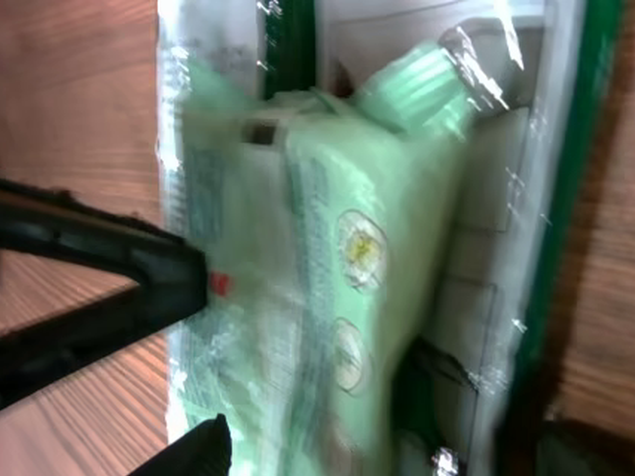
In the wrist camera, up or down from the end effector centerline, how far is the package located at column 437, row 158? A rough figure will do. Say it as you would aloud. Up by five centimetres.
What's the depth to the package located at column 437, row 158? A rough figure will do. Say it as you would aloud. Nine centimetres.
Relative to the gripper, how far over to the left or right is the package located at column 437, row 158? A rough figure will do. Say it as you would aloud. Right by one centimetre.
